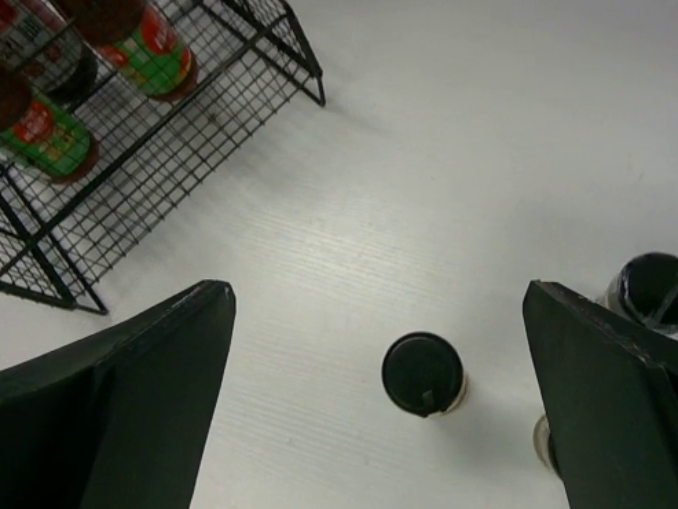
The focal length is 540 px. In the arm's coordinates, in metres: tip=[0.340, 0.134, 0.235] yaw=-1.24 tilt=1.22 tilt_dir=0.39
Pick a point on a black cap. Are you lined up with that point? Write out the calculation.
Black cap: pixel (422, 370)
Where the gripper would land if lowered vertically: (424, 351)
Gap right in the image ≈ -0.001 m
Gap up in the image ≈ -0.009 m
Image right, in the arm's axes = (cos(yaw), sin(yaw)) = (cos(-1.24), sin(-1.24)) = (0.325, -0.946)
Image up, in the arm's axes = (-sin(yaw), cos(yaw)) = (0.946, 0.325)
Move = gap right × image right + gap up × image up = -0.001 × (0.325, -0.946) + (-0.009) × (0.946, 0.325) = (-0.009, -0.002) m
Target = tip + move = (0.340, 0.134) + (-0.009, -0.002) = (0.331, 0.132) m
Distance to move = √((-0.009)² + (-0.002)²) = 0.009 m
Lined up (within 0.02 m)? 0.009 < 0.02, so yes
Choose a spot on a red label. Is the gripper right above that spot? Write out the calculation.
Red label: pixel (33, 128)
Where the gripper would land if lowered vertically: (424, 351)
Gap right in the image ≈ -0.265 m
Gap up in the image ≈ 0.155 m
Image right, in the arm's axes = (cos(yaw), sin(yaw)) = (cos(-1.24), sin(-1.24)) = (0.325, -0.946)
Image up, in the arm's axes = (-sin(yaw), cos(yaw)) = (0.946, 0.325)
Move = gap right × image right + gap up × image up = -0.265 × (0.325, -0.946) + 0.155 × (0.946, 0.325) = (0.061, 0.301) m
Target = tip + move = (0.340, 0.134) + (0.061, 0.301) = (0.401, 0.435) m
Distance to move = √(0.061² + 0.301²) = 0.307 m
Lined up (within 0.02 m)? 0.307 ≥ 0.02, so no
